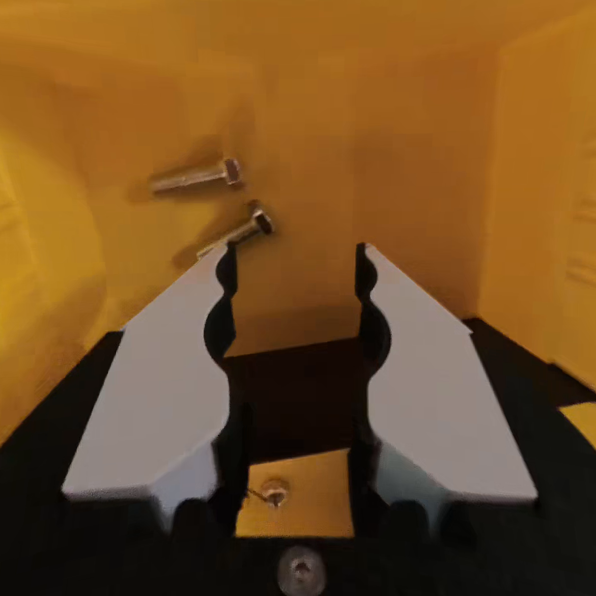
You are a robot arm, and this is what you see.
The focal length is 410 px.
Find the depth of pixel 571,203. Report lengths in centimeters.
Around 15.6 centimeters

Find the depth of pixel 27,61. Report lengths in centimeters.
Around 12.4 centimeters

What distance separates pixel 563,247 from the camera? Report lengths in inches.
Around 6.5 inches

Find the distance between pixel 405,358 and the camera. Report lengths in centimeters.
Around 8.7 centimeters

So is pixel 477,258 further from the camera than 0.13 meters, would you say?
Yes

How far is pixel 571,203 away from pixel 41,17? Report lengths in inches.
Around 7.0 inches

